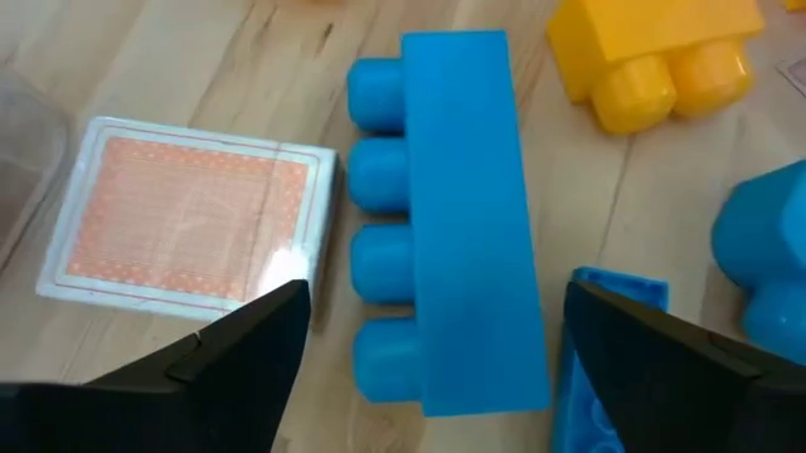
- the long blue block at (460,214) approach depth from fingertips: 2.9 cm
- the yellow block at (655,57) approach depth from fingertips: 6.4 cm
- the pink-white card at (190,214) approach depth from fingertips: 3.6 cm
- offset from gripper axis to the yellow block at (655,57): right by 8.1 cm; up by 6.5 cm
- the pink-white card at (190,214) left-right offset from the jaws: left by 8.4 cm
